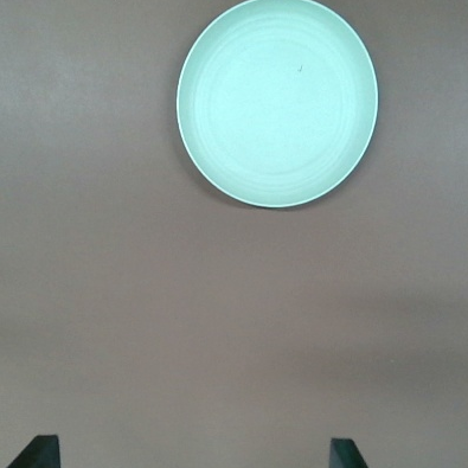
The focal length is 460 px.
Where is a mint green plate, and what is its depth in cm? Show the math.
Pixel: (277, 98)
Edges: (177, 101), (377, 101)
Apparent size = 377 − 177 = 200 px
Actual size ≈ 22.7 cm
Depth = focal length × actual size ÷ apparent size = 460 × 22.7 ÷ 200 = 52.2 cm
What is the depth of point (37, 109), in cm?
54.2
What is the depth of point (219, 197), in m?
0.559
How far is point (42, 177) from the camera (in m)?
0.560
